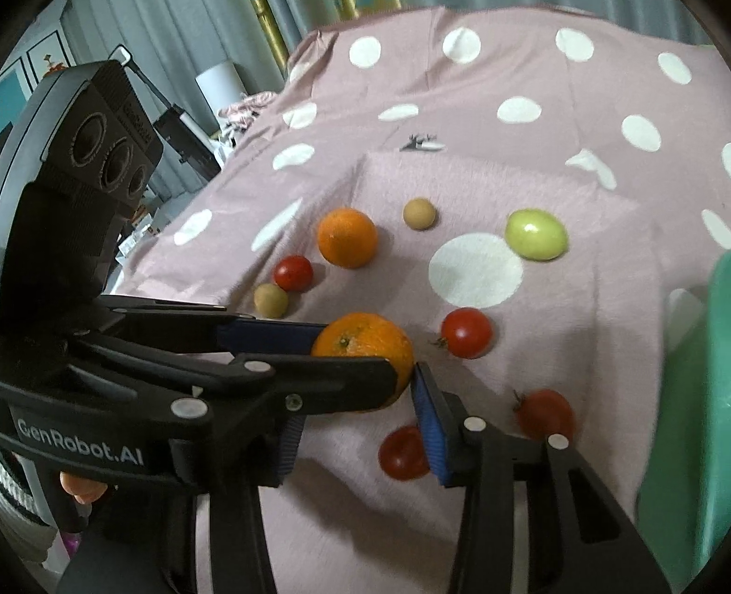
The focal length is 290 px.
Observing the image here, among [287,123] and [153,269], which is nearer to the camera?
[153,269]

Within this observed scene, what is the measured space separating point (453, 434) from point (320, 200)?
0.228m

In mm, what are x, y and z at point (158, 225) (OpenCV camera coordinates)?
(-731, -253, 798)

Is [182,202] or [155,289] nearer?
[155,289]

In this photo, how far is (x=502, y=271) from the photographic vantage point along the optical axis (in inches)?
7.30

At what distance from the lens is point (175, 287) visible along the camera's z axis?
278 mm

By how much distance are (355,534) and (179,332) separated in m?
0.118

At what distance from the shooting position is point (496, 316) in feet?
0.547

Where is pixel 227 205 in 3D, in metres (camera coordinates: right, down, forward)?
(-0.196, -0.130, 0.363)

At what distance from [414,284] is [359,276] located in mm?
44

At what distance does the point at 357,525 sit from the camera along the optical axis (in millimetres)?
100

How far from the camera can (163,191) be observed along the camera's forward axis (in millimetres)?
1812

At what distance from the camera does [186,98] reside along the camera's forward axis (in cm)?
101.5

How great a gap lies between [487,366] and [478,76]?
464 mm

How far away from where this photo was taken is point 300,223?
23.9cm

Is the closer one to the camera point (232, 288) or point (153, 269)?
point (232, 288)

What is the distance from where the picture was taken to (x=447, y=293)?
0.618ft

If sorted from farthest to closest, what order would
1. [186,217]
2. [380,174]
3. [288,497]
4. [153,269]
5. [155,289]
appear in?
[186,217]
[153,269]
[155,289]
[380,174]
[288,497]

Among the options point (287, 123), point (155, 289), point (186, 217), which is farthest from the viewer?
point (287, 123)

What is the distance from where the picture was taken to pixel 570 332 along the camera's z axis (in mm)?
137

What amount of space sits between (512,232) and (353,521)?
195 mm

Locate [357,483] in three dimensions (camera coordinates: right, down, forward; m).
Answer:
(-0.004, 0.099, 0.130)

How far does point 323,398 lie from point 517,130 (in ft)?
1.273
